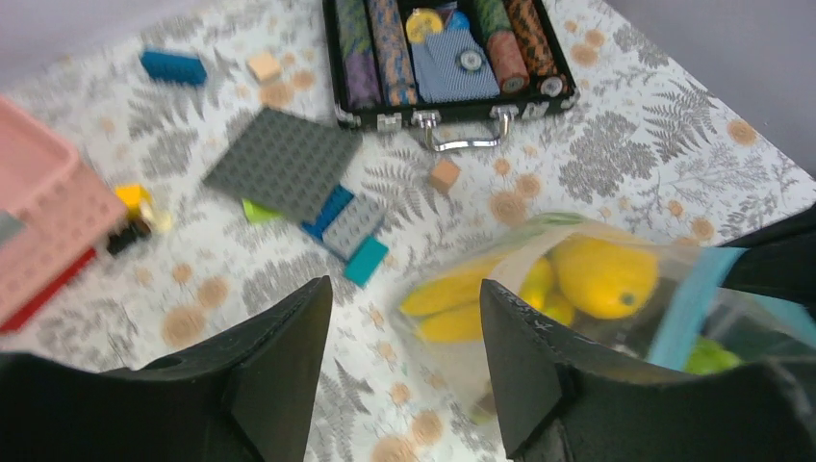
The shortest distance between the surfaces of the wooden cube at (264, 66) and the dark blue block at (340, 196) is 0.172 metres.
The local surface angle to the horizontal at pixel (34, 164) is 14 degrees.
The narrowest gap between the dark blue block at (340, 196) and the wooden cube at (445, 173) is 0.088 metres.
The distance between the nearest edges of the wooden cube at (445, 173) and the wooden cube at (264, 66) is 0.226 metres.
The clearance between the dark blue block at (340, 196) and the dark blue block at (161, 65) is 0.218 metres.
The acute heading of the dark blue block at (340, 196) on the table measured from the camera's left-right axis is 58 degrees.
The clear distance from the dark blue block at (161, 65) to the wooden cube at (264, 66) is 0.051 metres.
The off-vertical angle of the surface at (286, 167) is 78 degrees.
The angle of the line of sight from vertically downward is 22 degrees.
